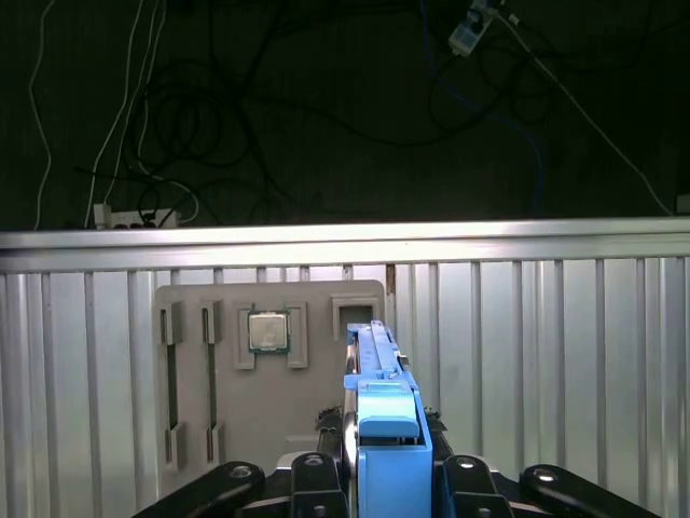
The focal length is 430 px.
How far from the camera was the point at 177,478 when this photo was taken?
37.8 cm

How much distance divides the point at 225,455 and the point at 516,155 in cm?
114.8

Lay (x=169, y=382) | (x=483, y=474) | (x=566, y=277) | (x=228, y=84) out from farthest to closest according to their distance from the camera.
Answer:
(x=228, y=84) > (x=566, y=277) > (x=169, y=382) > (x=483, y=474)

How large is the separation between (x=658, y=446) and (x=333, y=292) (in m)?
0.346

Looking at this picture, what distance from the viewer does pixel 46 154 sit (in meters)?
1.217

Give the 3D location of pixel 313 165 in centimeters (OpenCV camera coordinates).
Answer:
(-9.0, -28.0, 121.3)

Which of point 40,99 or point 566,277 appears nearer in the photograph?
point 566,277

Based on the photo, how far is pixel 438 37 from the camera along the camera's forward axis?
1208mm

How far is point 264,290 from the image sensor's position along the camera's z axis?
0.386 m

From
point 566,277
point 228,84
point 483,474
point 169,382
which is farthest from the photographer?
point 228,84

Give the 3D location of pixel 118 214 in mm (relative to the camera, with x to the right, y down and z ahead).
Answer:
(-643, -142, 1202)

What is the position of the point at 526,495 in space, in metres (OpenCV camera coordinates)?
(0.044, 0.056, 0.103)

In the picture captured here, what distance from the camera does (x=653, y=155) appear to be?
1.244 meters

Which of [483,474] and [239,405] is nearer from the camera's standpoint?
[483,474]

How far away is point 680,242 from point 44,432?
2.051 ft

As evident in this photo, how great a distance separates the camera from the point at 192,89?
3.951 feet

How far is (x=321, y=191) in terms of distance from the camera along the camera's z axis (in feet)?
3.988

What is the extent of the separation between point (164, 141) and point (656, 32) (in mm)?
1459

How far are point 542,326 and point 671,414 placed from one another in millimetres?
154

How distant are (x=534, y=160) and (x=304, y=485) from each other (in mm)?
1313

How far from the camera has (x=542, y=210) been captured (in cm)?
123.9

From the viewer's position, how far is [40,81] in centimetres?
121.3

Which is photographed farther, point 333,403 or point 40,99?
point 40,99
